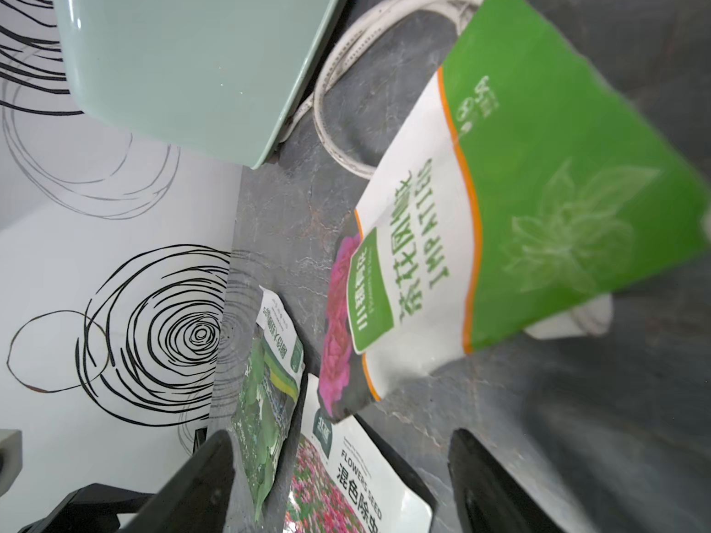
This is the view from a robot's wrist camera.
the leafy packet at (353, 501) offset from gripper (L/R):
right by 5 millimeters
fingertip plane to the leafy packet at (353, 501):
35 millimeters
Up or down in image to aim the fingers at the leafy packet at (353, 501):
down
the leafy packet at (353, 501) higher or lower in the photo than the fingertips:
lower
